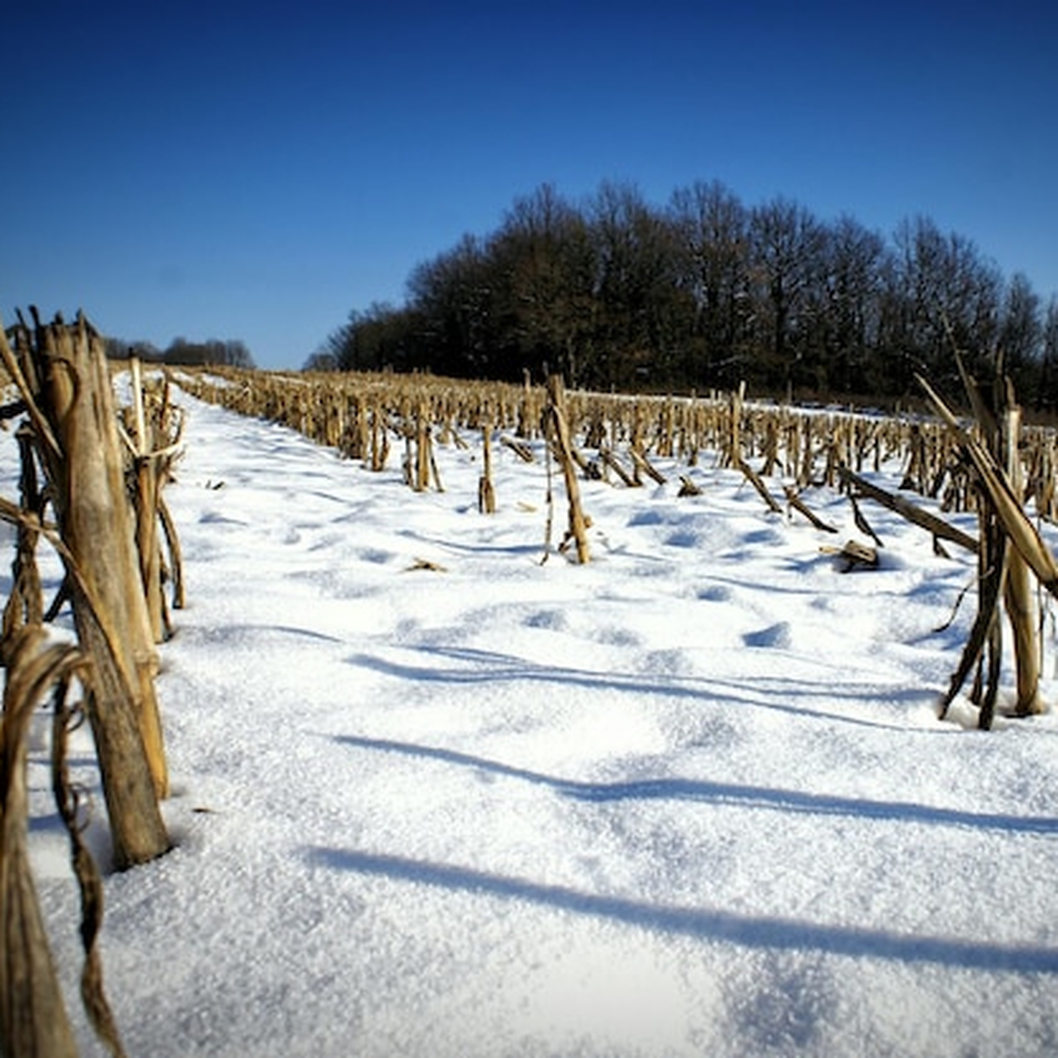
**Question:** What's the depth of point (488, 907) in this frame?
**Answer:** 41.4 centimeters.

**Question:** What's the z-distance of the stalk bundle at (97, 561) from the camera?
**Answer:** 41.7 centimeters.

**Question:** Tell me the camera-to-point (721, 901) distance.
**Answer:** 41.9 centimeters.

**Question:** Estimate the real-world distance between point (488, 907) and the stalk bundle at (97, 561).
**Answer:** 24.8 centimeters.

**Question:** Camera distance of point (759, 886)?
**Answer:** 42.8 centimeters.

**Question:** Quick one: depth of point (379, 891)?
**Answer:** 42.0 centimeters.

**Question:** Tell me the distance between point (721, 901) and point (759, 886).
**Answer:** 2.2 centimeters.

